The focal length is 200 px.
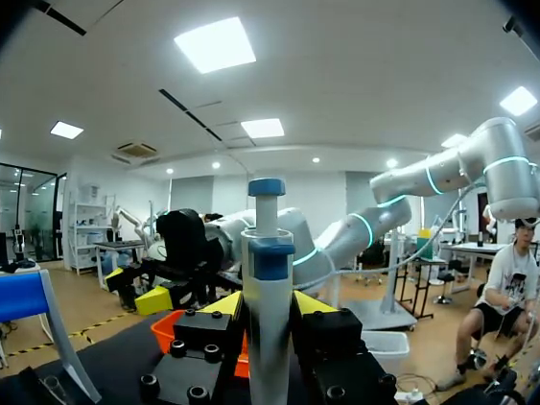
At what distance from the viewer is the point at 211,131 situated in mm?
3154

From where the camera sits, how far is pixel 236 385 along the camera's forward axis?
1.014 ft

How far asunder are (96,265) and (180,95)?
3.838 metres

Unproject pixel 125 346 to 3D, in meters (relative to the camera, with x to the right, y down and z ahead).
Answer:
(-0.410, 0.398, 0.352)

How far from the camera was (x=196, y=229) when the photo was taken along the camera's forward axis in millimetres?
277

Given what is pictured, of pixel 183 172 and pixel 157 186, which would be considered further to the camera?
pixel 157 186

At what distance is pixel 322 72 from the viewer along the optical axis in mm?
1775

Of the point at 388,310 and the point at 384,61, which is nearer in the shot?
the point at 384,61

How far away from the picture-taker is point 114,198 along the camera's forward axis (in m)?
3.933

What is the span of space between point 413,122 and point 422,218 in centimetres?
341.0

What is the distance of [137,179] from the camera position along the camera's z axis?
192.63 inches

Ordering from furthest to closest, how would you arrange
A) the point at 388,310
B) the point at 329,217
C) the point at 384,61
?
the point at 329,217
the point at 388,310
the point at 384,61

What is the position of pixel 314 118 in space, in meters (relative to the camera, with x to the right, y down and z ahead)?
(0.656, -1.256, 2.807)

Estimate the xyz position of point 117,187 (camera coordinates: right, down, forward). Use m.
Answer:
(-3.892, -0.460, 4.149)

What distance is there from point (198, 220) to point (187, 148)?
13.158ft

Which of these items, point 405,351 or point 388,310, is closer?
point 405,351

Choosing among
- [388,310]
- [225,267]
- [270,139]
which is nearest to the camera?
[225,267]

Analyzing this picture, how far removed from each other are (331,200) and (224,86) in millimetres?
4008

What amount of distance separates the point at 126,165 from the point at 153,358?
17.624 ft

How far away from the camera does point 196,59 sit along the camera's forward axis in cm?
145.5

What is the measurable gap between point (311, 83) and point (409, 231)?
15.797 feet

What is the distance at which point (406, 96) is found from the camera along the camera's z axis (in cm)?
187.3

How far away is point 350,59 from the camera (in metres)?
1.517
